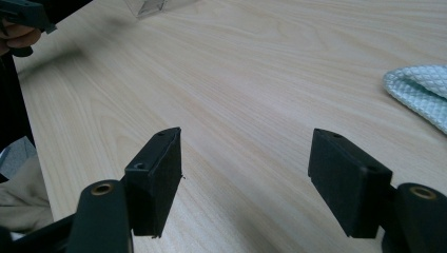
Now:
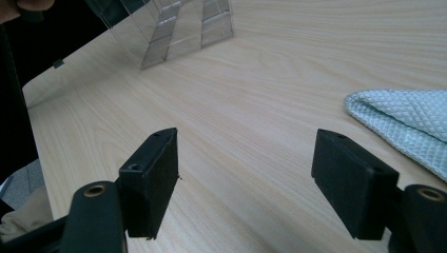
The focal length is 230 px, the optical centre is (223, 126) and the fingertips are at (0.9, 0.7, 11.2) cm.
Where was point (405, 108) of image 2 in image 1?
out of view
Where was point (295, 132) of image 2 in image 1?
[322, 112]
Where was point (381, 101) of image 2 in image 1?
[433, 79]
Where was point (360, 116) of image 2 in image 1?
[402, 97]
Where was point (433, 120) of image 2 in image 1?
out of view
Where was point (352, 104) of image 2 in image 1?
[394, 83]
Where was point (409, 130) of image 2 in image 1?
out of view
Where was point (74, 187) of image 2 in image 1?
[70, 164]
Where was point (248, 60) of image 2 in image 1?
[264, 29]
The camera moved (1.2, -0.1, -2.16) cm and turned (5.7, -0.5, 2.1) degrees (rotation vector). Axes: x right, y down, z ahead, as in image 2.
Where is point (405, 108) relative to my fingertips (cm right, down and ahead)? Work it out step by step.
Same point in image 1: out of view, so can't triangulate
Depth by eye ≈ 13.3 cm
Right of the camera ≈ 10.7 cm
Down from the camera ≈ -1.1 cm
Offset = (right, down, depth) − fingertips = (10.7, -1.1, 13.3) − (0.9, 0.7, 11.2) = (9.8, -1.8, 2.1) cm
Between the fingers? no
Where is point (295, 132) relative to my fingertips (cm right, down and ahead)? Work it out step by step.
Same point in image 1: (322, 112)
Lens distortion: small
Without the rotation = (322, 112) rotated by (-5.7, 0.5, -2.1) degrees = (324, 131)
Disparity in x = 324 − 295 = 29 px
Pixels from centre = 324 − 223 = 101 px
Depth = (focal length × move right − pixels from centre × move ahead) ÷ disparity = (230 × 1.2 − 101 × (-2.16)) ÷ 29 = (276 − (-218.16)) ÷ 29 = 494.16 ÷ 29 = 17.0 cm
Right of the camera = (x − centre x) × depth ÷ focal length = (295 − 223) × 17.0 ÷ 230 = 5.3 cm
Down from the camera = (y − centre y) × depth ÷ focal length = (132 − 126) × 17.0 ÷ 230 = 0.4 cm
Offset = (right, down, depth) − fingertips = (5.3, 0.4, 17.0) − (0.9, 0.7, 11.2) = (4.4, -0.3, 5.8) cm
Between the fingers? no
